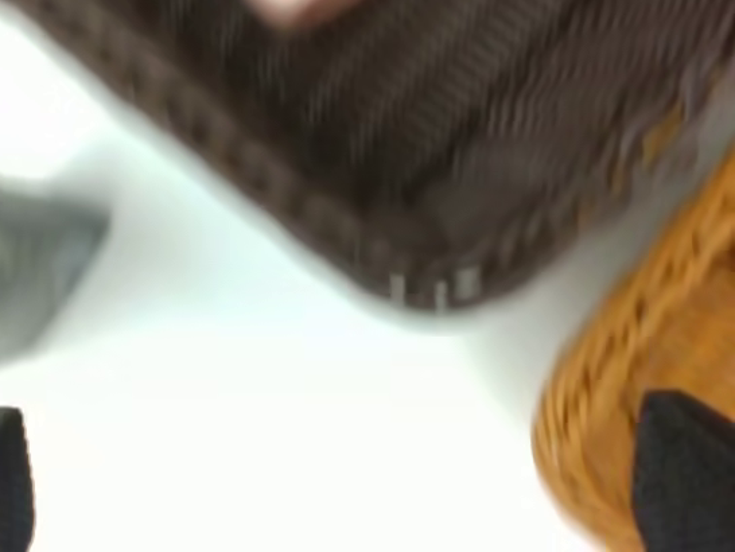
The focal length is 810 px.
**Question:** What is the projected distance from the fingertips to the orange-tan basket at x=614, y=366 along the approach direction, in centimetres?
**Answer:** 10.4 cm

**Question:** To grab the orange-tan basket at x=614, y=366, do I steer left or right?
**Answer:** right

